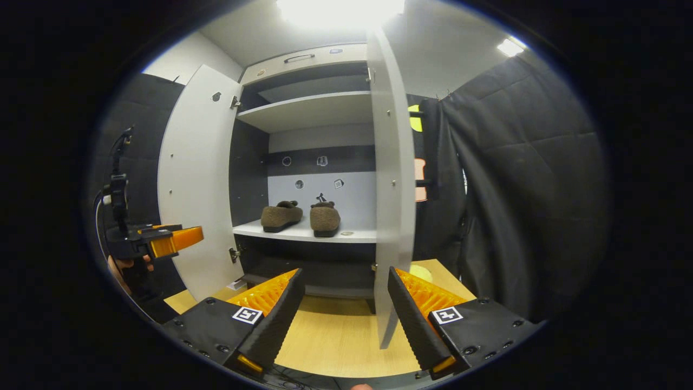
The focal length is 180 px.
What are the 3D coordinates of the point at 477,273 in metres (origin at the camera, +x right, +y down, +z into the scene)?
(0.814, 0.528, 0.760)

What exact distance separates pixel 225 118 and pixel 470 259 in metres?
1.489

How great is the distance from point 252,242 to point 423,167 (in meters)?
1.120

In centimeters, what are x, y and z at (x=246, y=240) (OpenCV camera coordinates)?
(-35.8, 16.5, 52.1)

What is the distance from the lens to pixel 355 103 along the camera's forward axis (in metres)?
0.481

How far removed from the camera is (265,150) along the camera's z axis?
2.270 ft

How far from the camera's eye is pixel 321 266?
58.2 cm

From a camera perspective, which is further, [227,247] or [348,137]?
[348,137]

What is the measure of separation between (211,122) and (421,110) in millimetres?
1355

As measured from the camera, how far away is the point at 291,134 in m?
0.702

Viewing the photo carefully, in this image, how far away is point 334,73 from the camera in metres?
0.455

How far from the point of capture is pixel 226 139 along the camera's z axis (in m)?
0.426

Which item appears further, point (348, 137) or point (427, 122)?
point (427, 122)

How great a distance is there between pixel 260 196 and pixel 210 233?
0.324 meters

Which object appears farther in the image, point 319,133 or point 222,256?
point 319,133

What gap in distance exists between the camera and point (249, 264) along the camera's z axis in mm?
510

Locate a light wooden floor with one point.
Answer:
[335, 336]

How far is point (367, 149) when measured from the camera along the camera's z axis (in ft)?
2.215
